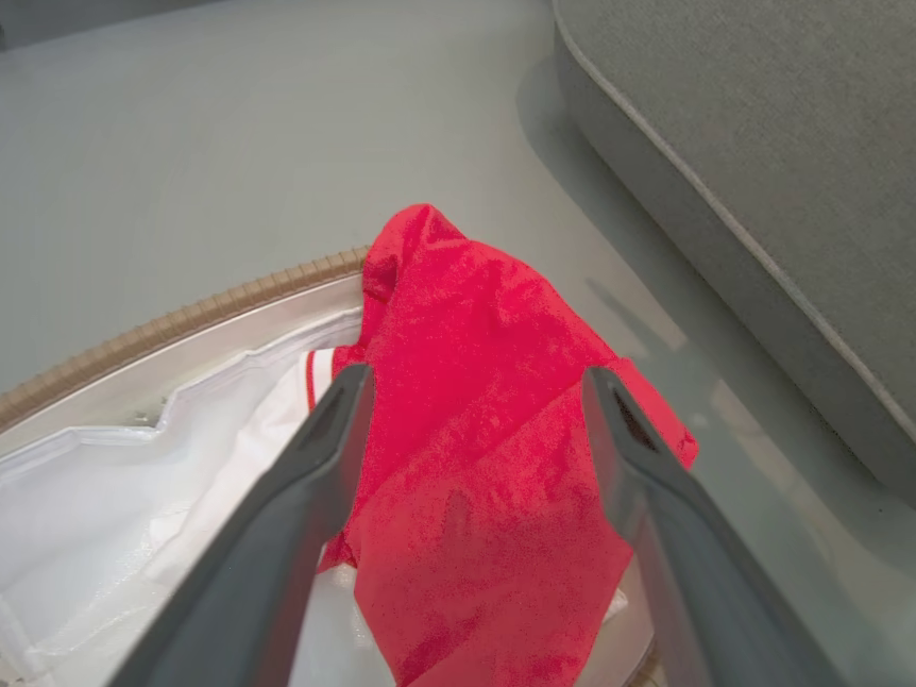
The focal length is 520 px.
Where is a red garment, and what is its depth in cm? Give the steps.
Position in the image: (475, 465)
Endpoints: (382, 654), (560, 297)
Size in pixels = sqrt((560 - 382)**2 + (654 - 297)**2) = 399 px
Real size ~ 18.1 cm
Depth = focal length * real size / size in pixels = 520 * 18.1 / 399 = 23.6 cm
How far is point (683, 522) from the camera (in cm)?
7.4
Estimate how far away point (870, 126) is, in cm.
27.5
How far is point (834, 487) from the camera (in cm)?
44.4
